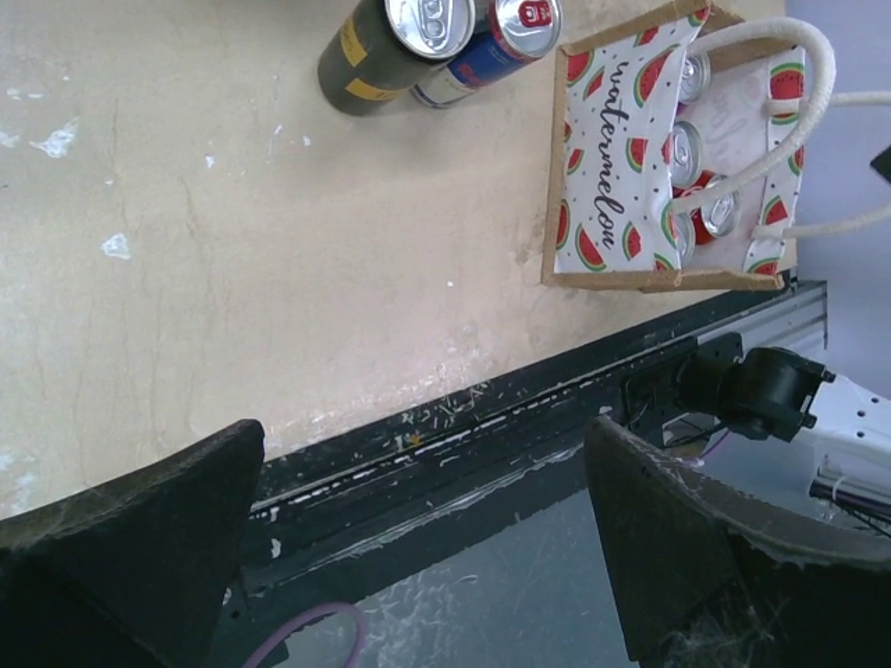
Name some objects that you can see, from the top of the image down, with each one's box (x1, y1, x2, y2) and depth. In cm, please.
1. blue and silver can: [412, 0, 561, 109]; 33.1 cm
2. watermelon print box: [542, 0, 803, 291]; 44.2 cm
3. dark green can: [317, 0, 475, 116]; 29.8 cm
4. silver can: [678, 54, 711, 106]; 43.3 cm
5. silver can: [670, 121, 703, 189]; 43.4 cm
6. red soda can: [672, 171, 741, 245]; 46.8 cm
7. silver can: [702, 174, 741, 238]; 47.0 cm
8. silver can: [674, 213, 696, 269]; 45.3 cm

